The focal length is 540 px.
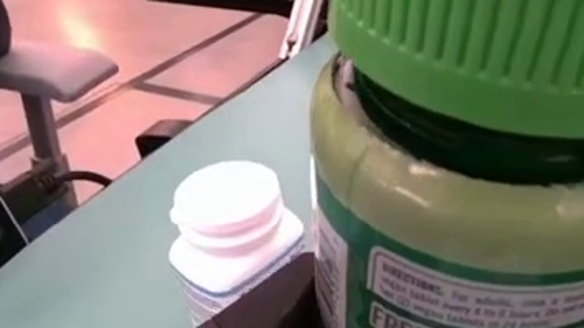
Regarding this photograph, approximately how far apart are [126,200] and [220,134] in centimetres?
8.6

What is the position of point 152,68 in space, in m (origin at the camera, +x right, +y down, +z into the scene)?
(-0.591, -0.415, 2.475)

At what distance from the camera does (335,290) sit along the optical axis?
0.243ft

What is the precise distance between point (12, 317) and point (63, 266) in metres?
0.035

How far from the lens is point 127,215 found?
0.337 metres

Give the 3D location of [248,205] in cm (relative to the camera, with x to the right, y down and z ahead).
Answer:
(-1.5, 1.6, 20.5)

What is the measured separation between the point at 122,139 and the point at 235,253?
1887 mm

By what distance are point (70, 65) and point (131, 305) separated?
1.591 feet

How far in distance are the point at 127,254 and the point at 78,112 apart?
204.1 centimetres

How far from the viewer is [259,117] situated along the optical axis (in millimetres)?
419

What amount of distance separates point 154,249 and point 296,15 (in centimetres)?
31.1

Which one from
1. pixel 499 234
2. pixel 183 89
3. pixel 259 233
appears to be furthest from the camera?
pixel 183 89

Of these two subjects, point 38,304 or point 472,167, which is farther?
point 38,304

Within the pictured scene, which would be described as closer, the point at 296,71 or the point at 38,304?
the point at 38,304

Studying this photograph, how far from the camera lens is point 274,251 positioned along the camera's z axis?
8.56 inches

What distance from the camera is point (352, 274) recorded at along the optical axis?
6.8 centimetres

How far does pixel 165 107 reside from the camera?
7.116 feet

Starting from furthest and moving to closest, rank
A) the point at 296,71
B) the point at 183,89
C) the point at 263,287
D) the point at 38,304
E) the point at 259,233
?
the point at 183,89, the point at 296,71, the point at 38,304, the point at 259,233, the point at 263,287

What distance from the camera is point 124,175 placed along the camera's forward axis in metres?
0.370

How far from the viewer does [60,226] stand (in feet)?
1.095

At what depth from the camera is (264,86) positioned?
0.464m

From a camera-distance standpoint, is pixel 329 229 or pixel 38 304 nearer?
pixel 329 229

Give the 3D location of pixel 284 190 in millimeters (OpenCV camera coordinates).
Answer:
(-3, 17, 341)
